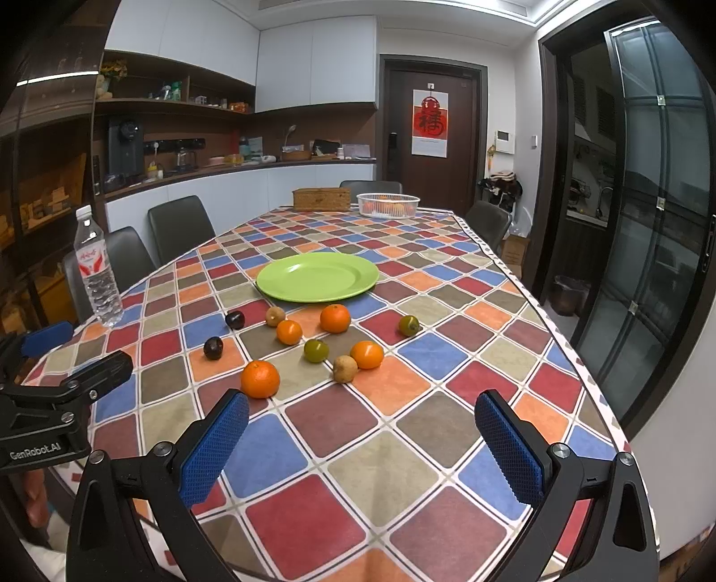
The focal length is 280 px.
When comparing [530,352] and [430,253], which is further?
[430,253]

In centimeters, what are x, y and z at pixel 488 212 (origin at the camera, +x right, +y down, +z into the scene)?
(42.7, -30.5, 80.6)

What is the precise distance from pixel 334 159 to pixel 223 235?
1.605 meters

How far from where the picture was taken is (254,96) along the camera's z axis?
1.758 m

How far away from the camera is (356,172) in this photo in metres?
1.978

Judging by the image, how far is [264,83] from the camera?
1684mm

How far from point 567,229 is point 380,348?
6.899 feet

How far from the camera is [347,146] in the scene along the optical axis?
2.087 meters

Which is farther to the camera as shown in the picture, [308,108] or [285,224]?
[308,108]

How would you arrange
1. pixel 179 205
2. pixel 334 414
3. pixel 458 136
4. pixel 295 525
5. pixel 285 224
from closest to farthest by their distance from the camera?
pixel 295 525 → pixel 334 414 → pixel 285 224 → pixel 179 205 → pixel 458 136

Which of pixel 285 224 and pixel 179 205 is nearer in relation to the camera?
pixel 285 224

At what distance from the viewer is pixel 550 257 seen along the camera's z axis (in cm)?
162.1

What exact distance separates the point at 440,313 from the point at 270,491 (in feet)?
1.040

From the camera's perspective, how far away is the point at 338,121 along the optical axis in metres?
2.007

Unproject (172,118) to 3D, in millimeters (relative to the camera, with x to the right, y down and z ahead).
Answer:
(-1304, -1293, 1253)

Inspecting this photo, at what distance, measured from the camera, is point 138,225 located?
0.897 m

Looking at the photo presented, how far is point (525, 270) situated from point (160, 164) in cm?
271.1

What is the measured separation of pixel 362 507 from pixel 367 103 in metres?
2.342

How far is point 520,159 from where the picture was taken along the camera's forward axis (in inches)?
70.90

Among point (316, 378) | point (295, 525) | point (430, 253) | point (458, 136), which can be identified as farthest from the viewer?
point (458, 136)

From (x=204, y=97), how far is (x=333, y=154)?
122.7 centimetres

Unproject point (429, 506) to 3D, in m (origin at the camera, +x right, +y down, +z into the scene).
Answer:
(0.050, 0.144, 0.153)

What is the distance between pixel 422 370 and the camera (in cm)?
28.5
